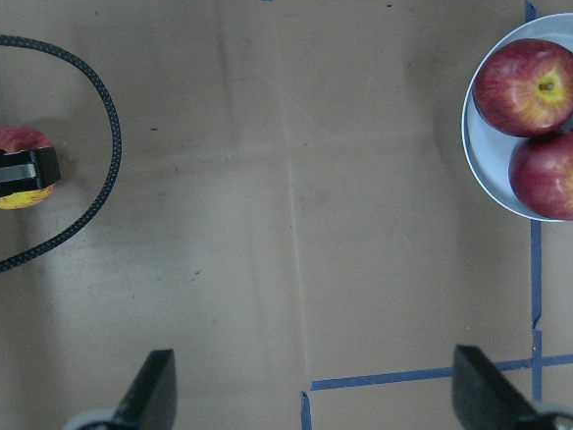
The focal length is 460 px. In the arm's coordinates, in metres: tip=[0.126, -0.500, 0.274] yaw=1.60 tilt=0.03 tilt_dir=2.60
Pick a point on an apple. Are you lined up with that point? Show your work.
Apple: at (529, 81)
Going straight down, the gripper lands at: (287, 234)
Error right in the image ≈ 0.187 m
Error up in the image ≈ 0.127 m
Image right, in the arm's axes = (cos(yaw), sin(yaw)) = (cos(1.60), sin(1.60)) = (-0.029, 1.000)
Image up, in the arm's axes = (-sin(yaw), cos(yaw)) = (-1.000, -0.029)
Move = error right · image right + error up · image up = 0.187 · (-0.029, 1.000) + 0.127 · (-1.000, -0.029) = (-0.132, 0.183) m
New position = tip + move = (0.126, -0.500) + (-0.132, 0.183) = (-0.006, -0.317) m
Distance to move = √((-0.132)² + 0.183²) = 0.226 m
Lined up (within 0.02 m)? 0.226 ≥ 0.02, so no
